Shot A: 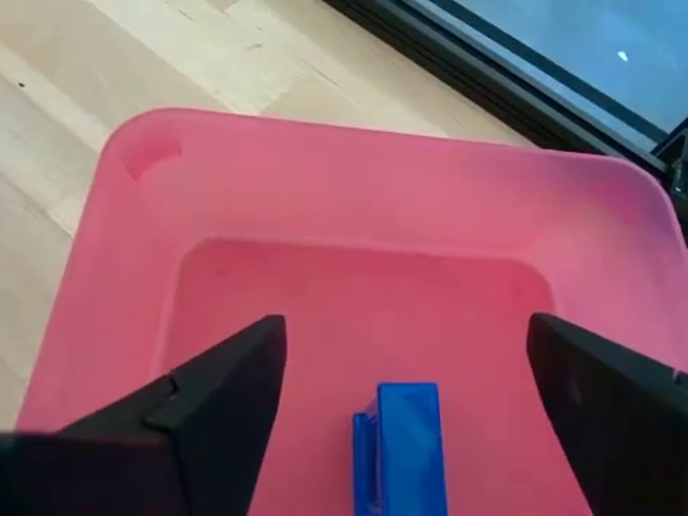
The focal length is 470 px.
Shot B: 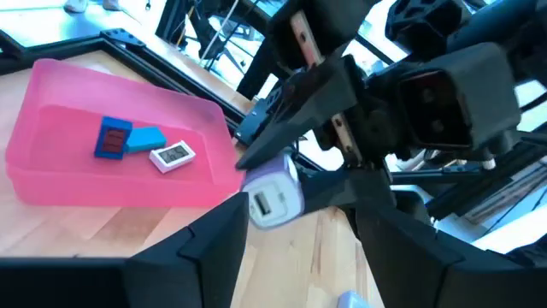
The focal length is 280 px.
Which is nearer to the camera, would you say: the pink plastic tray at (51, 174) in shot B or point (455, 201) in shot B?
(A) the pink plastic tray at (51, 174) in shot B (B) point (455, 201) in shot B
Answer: (A) the pink plastic tray at (51, 174) in shot B
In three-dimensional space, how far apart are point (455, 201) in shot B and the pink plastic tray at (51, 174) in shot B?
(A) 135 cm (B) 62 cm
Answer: (B) 62 cm
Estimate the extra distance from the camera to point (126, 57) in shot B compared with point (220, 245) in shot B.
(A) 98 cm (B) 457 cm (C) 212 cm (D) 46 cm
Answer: (D) 46 cm
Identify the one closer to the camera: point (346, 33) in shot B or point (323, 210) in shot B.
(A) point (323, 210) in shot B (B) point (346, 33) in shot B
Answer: (B) point (346, 33) in shot B
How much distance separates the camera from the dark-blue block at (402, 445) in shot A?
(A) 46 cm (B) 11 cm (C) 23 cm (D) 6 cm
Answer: (B) 11 cm
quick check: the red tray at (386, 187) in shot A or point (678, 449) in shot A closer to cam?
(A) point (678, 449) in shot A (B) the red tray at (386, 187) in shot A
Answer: (A) point (678, 449) in shot A
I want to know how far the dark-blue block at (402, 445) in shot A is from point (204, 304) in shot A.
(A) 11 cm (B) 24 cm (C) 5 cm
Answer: (A) 11 cm
